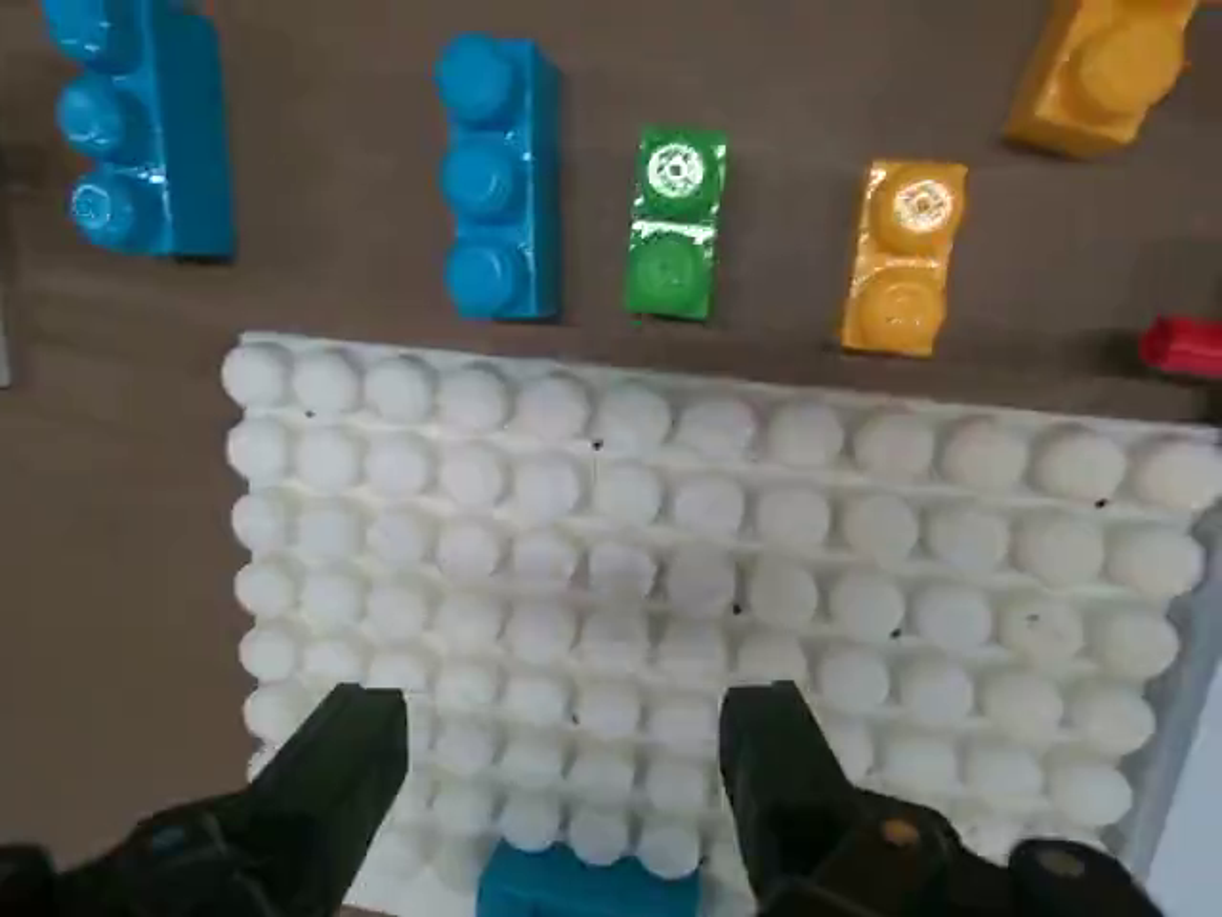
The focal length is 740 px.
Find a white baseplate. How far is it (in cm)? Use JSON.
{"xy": [955, 575], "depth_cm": 27.5}
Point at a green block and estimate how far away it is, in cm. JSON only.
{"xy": [673, 224], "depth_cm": 24.7}
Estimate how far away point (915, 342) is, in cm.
23.9
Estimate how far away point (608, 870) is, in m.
0.33
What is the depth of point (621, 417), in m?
0.28
